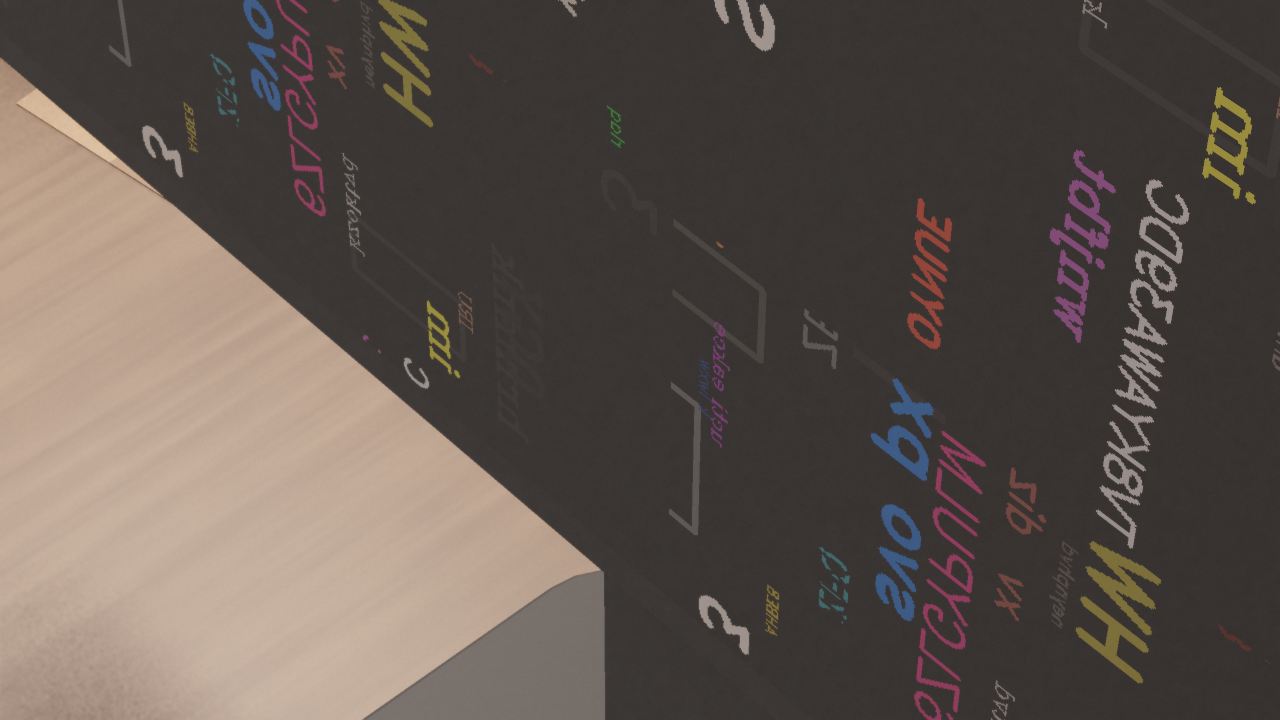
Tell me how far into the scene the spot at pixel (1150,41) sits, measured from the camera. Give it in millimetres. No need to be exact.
502 mm.

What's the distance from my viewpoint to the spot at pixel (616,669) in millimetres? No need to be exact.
778 mm.

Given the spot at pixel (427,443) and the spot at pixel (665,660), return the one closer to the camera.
The spot at pixel (665,660).

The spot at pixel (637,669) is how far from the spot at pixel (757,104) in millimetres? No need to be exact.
212 mm.

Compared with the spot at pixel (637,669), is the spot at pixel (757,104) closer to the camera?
Yes.

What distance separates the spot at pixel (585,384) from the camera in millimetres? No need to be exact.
696 mm.

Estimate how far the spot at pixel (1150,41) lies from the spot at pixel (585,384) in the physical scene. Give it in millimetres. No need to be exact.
218 mm.

